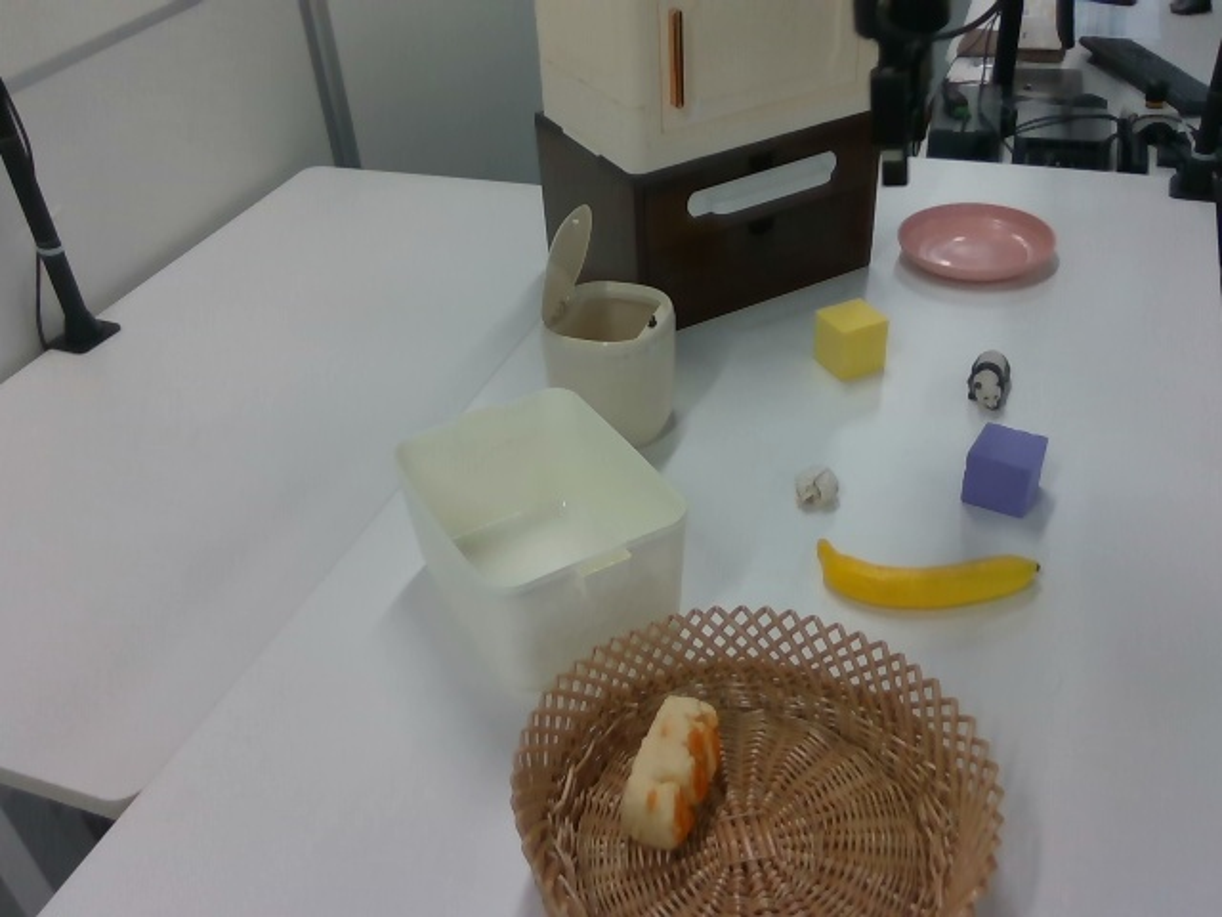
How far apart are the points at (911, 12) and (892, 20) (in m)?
0.015
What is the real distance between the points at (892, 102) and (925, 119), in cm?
12.8
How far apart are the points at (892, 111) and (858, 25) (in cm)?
7.8
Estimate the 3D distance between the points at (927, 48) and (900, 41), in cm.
5.3
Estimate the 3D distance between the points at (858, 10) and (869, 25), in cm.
1.6
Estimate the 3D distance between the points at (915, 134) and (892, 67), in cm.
13.4
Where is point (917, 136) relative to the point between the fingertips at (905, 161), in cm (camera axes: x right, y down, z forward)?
1.7, -2.9, 2.7
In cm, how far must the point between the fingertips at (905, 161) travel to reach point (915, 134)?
4.3
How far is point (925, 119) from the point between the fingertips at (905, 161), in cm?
4.7
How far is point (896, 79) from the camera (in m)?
0.885
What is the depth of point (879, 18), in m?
0.893
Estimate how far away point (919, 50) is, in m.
0.942
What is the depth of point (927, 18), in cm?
88.8
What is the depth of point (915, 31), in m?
0.893
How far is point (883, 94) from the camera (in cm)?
89.5
